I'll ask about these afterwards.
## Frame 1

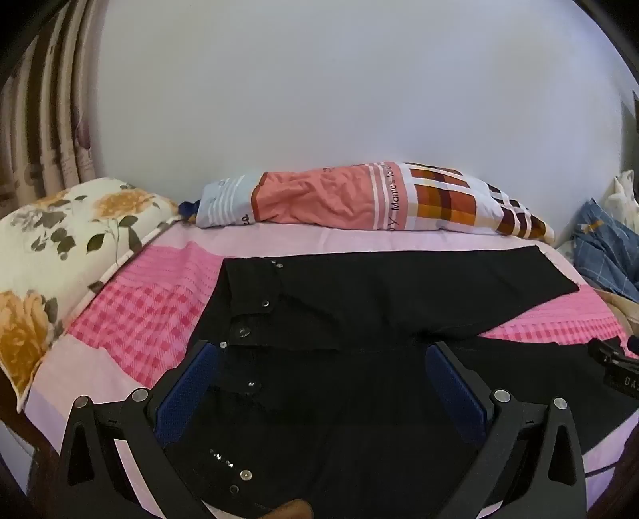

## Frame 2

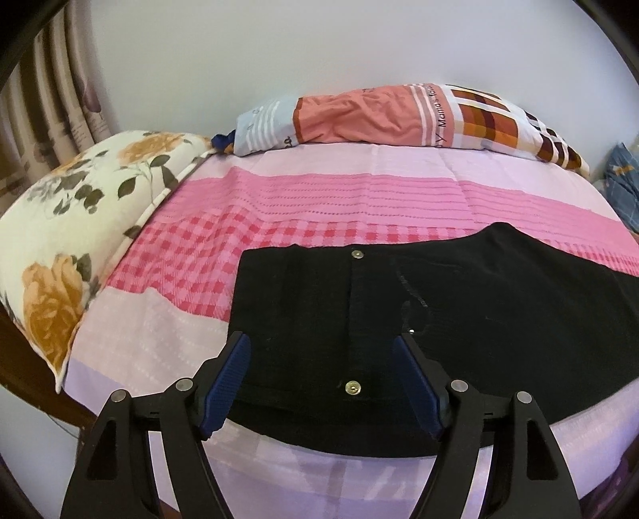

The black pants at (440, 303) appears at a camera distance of 18.8 centimetres.
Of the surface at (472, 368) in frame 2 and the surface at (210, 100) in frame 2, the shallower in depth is the surface at (472, 368) in frame 2.
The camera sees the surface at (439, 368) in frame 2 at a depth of 8.1 centimetres.
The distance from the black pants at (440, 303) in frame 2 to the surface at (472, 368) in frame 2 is 6.2 centimetres.
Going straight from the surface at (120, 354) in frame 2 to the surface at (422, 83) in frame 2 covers 78.7 centimetres.
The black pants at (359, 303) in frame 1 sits 32.1 centimetres from the camera.
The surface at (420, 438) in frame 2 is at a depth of 13.0 centimetres.
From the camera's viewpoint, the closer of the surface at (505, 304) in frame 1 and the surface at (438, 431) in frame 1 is the surface at (438, 431) in frame 1.
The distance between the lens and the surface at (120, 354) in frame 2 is 21.0 centimetres.
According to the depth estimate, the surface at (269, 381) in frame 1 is 20.6 centimetres from the camera.
